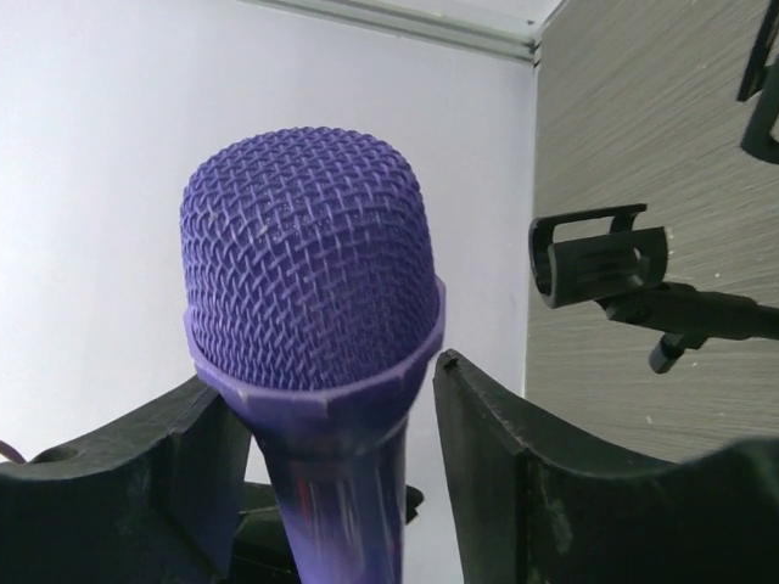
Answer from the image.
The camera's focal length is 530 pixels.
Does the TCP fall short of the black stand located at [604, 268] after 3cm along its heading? yes
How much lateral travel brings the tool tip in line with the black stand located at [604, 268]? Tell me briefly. 10.4cm right, more or less.
